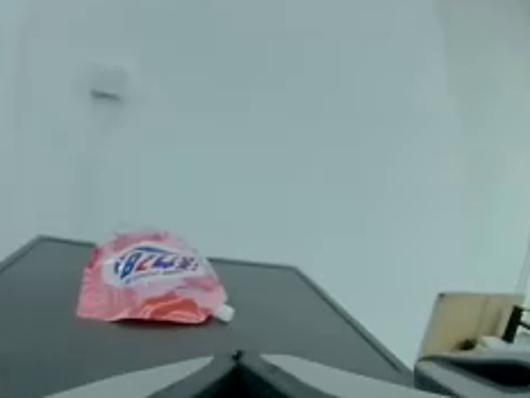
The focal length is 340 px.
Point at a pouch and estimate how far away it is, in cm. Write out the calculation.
Pixel: (153, 276)
Endpoints: (81, 274), (220, 279)
Size in the image = √((220 - 81)² + (279 - 274)²) = 139 px
Actual size ≈ 21.4 cm
Depth = focal length · actual size / size in the image = 340 · 21.4 / 139 = 52.3 cm
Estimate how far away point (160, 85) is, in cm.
94.6
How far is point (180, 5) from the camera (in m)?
0.929
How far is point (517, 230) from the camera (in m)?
1.309
